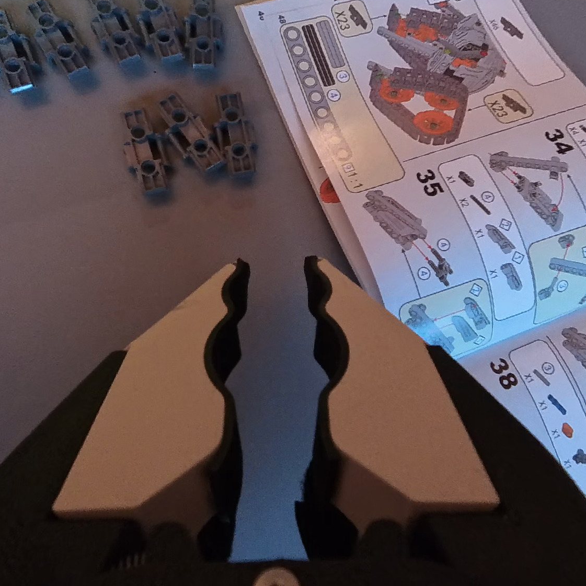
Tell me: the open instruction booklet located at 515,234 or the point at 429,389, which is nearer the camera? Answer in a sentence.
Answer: In the depth comparison of the open instruction booklet located at 515,234 and the point at 429,389, the closer one is the point at 429,389.
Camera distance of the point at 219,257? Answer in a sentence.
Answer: The estimated depth of the point at 219,257 from the camera is 17.8 cm.
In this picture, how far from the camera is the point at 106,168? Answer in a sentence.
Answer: The distance between the lens and the point at 106,168 is 17.9 cm.
